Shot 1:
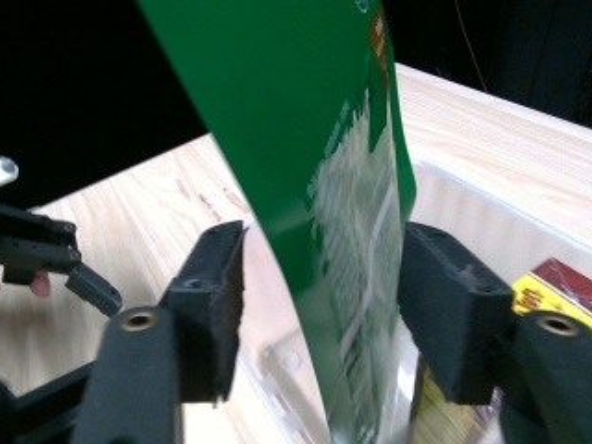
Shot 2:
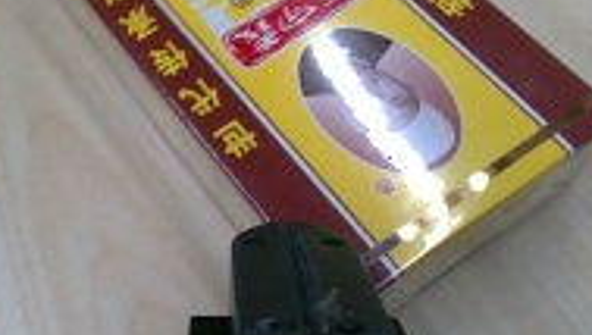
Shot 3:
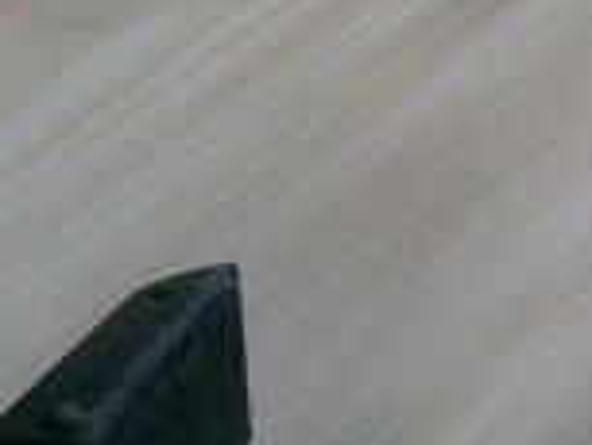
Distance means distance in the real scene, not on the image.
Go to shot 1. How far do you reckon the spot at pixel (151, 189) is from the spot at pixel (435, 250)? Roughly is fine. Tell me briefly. Best guess: 0.38 m.
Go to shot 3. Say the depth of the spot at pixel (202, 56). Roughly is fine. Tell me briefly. The depth is 0.17 m.
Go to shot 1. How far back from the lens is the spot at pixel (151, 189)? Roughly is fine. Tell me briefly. About 0.42 m.
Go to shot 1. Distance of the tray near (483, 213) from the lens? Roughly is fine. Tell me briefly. Roughly 0.21 m from the viewpoint.
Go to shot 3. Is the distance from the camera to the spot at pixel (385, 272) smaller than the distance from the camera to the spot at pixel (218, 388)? nope
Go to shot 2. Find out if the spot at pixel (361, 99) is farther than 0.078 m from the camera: yep
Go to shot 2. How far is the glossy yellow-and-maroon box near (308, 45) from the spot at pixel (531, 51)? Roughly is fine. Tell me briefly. About 0.04 m.
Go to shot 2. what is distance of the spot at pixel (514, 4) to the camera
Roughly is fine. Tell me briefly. The depth is 0.16 m.
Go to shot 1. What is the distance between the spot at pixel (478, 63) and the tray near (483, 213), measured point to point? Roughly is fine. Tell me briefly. Around 1.27 m.
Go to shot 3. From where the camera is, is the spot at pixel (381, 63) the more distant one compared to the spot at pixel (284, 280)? yep
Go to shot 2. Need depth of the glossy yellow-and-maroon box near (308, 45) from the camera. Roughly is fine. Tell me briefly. 0.13 m, roughly.
